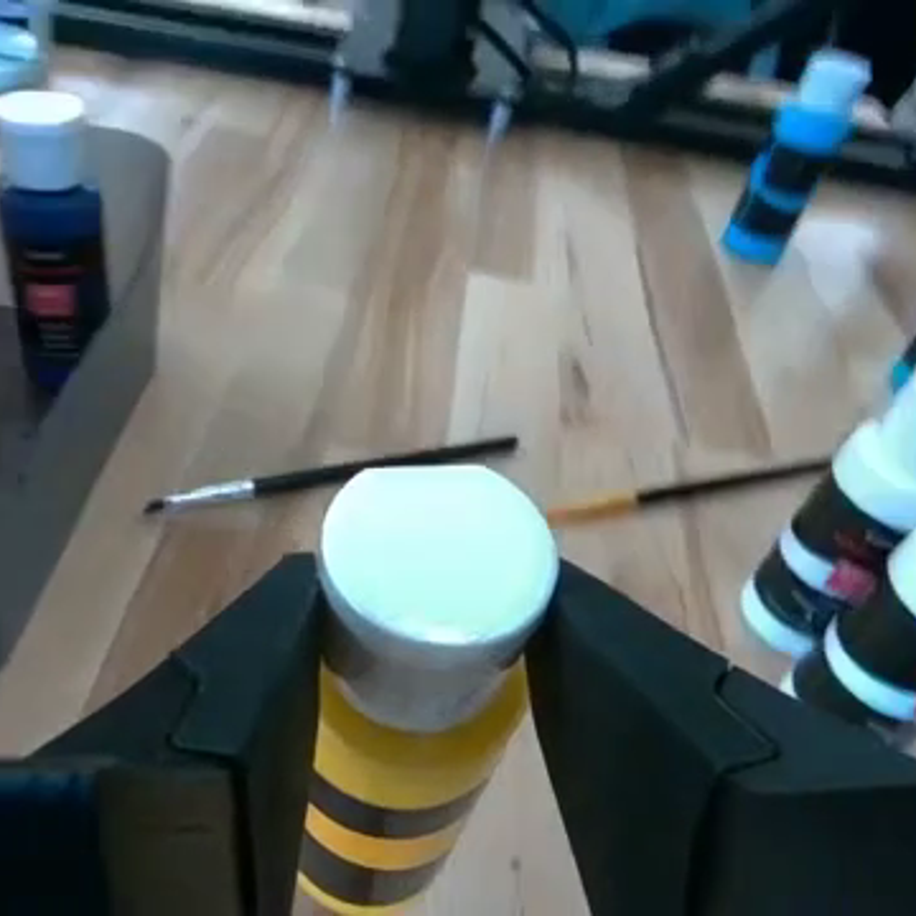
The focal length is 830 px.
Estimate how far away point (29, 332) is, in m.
0.293
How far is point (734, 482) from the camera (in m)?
0.316
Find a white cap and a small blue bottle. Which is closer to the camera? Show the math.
White cap: at (34, 115), depth ≈ 24.6 cm
Small blue bottle: at (815, 115), depth ≈ 40.2 cm
Comparison: 24.6 < 40.2
Closer: white cap
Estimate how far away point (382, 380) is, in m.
0.342
